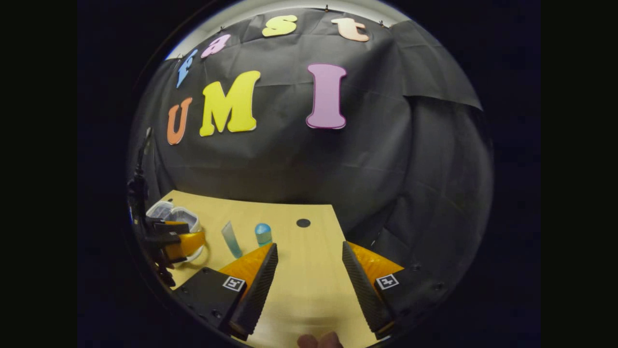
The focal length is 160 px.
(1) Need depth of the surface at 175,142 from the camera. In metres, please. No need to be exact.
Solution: approximately 0.63 metres
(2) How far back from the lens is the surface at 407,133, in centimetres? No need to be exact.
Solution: approximately 63 centimetres
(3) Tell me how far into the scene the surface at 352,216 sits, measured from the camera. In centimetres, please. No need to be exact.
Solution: approximately 83 centimetres
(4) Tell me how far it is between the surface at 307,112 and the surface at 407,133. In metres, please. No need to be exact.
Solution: approximately 0.50 metres
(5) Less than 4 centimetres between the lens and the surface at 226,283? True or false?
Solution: false
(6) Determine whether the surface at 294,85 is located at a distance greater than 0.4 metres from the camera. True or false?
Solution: true
